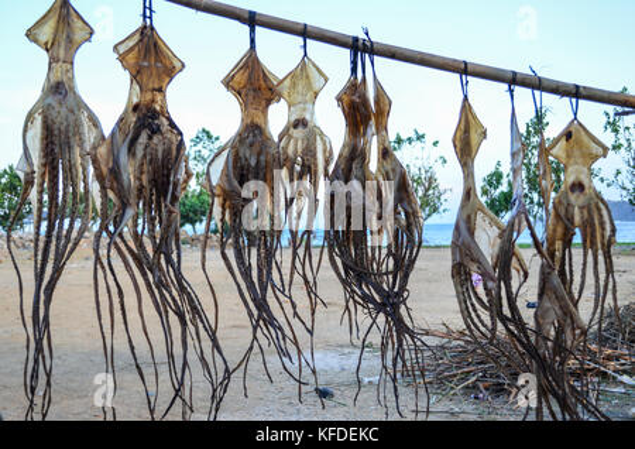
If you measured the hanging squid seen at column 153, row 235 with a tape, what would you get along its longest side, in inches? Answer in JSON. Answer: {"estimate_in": 39.4}
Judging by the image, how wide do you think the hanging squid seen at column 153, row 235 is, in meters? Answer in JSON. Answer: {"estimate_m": 0.218}
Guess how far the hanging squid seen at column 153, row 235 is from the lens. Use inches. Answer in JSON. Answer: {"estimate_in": 87.9}
